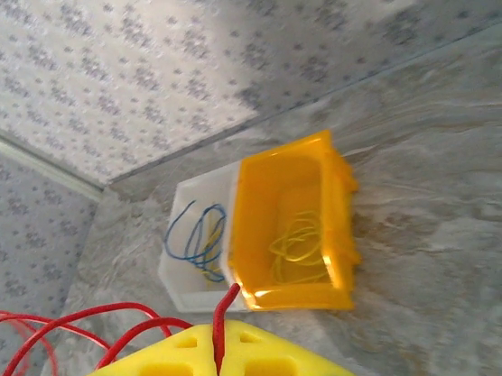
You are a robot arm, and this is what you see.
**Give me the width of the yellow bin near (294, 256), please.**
Roughly 5 in.

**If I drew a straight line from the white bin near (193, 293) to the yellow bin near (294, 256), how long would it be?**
Roughly 6 in.

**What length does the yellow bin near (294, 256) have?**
Roughly 7 in.

